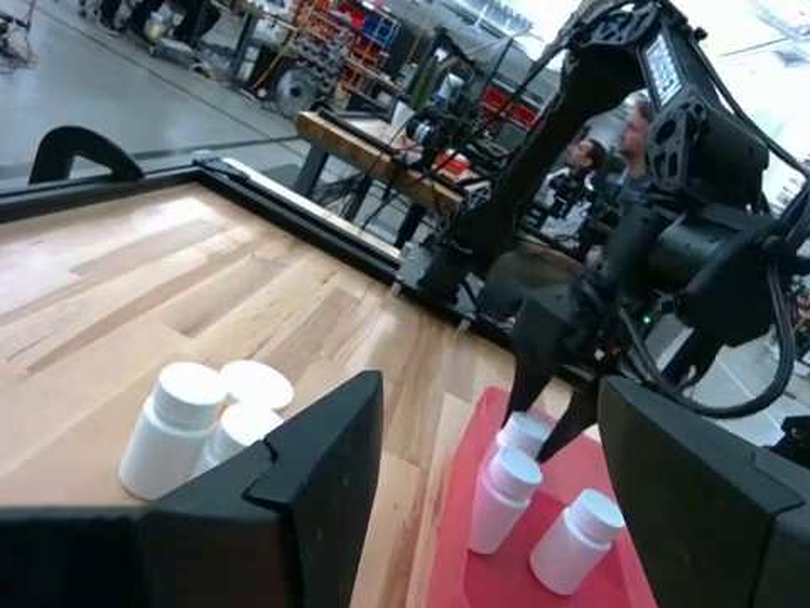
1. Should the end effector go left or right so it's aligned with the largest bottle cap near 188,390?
Left
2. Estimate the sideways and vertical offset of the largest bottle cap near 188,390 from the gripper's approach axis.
Left: 14.7cm, then down: 8.3cm
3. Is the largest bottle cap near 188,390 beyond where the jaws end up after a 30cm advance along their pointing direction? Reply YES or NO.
NO
